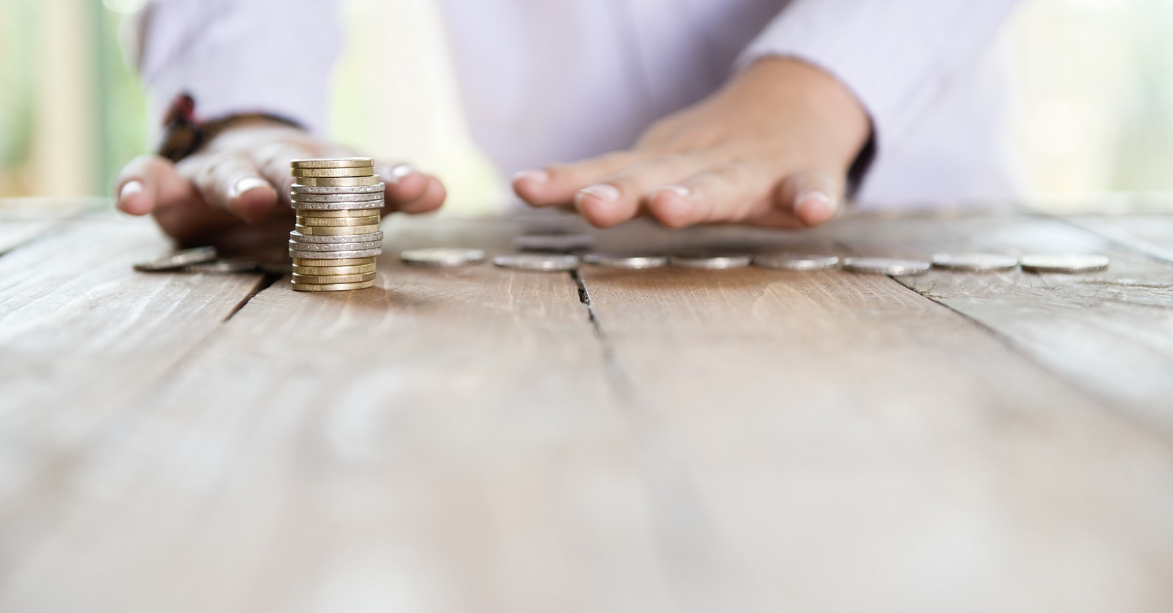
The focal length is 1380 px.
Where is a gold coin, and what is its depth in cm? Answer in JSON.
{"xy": [338, 212], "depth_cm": 39.2}
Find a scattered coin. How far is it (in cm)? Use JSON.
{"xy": [975, 262], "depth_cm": 42.5}
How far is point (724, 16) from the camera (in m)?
0.668
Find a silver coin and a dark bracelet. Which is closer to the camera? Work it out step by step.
Silver coin: at (335, 239), depth ≈ 38.6 cm
Dark bracelet: at (198, 131), depth ≈ 56.0 cm
Compare the depths: 38.6 < 56.0
Closer to the camera: silver coin
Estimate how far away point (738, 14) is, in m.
0.667
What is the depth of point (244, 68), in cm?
57.2
